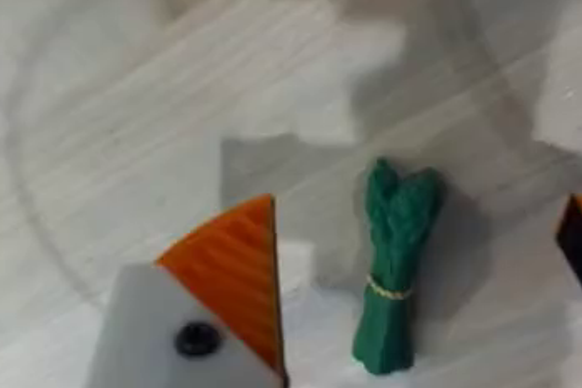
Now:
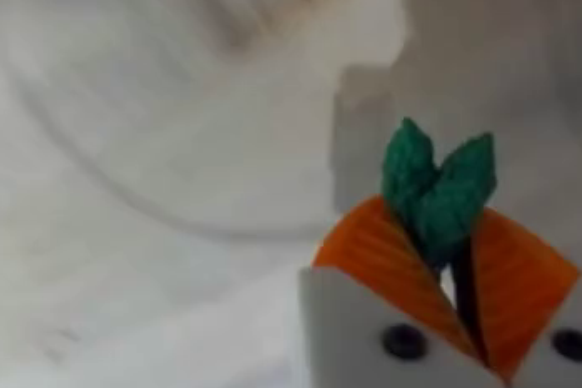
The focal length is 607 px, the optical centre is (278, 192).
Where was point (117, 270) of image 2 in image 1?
[45, 248]
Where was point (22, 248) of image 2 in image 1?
out of view
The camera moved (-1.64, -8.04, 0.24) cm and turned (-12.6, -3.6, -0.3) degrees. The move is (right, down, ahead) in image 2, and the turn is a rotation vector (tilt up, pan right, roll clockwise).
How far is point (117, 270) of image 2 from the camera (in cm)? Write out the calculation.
Same point in image 1: (45, 248)
Lens distortion: small
Corrected for the turn = (45, 248) rotated by (12.6, 3.6, 0.3) degrees = (87, 113)
Shift in y = 113 − 270 = -157 px
Pixels from centre = 113 − 192 = -79 px
Depth = (focal length × move down − pixels from centre × move ahead) ÷ shift = (607 × (-8.04) − (-79) × 0.24) ÷ (-157) = (-4880.28 − (-18.96)) ÷ (-157) = -4861.32 ÷ (-157) = 31.0 cm
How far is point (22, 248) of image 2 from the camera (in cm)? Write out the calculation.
Same point in image 1: out of view, so can't triangulate
Depth by eye ≈ 31.3 cm
